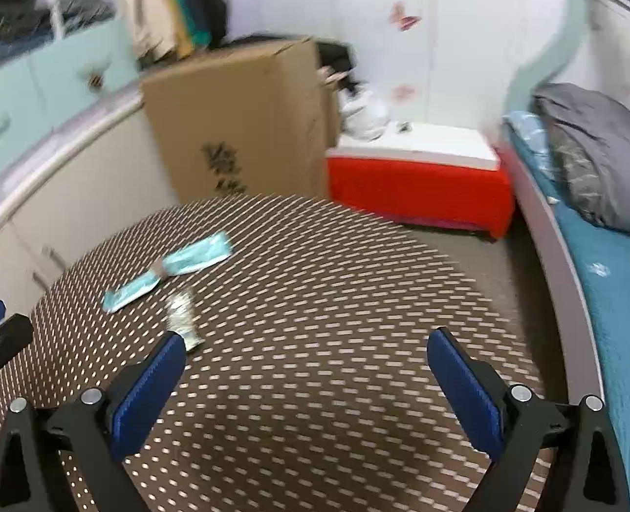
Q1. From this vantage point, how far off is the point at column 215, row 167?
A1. It's about 80.4 cm away.

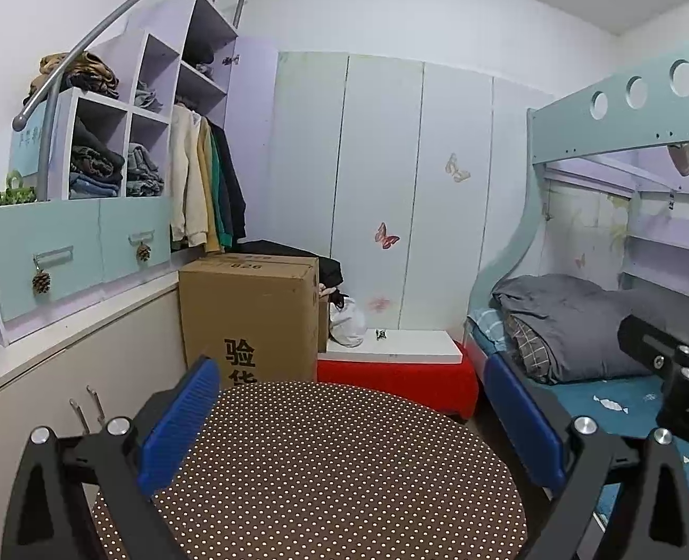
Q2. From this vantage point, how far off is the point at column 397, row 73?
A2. It's about 141.7 cm away.

